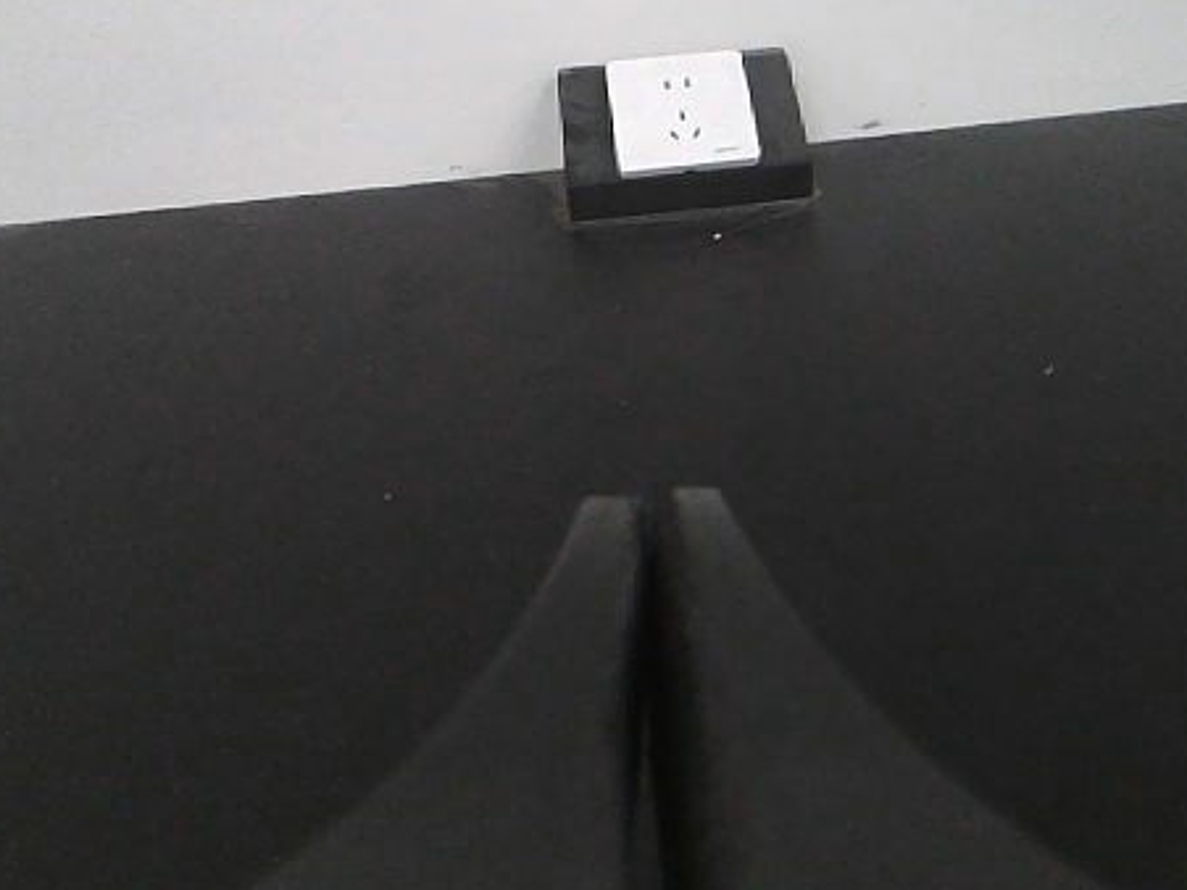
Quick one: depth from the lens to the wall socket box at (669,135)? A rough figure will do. ~0.77 meters
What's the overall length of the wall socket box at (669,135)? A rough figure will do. ~0.14 meters
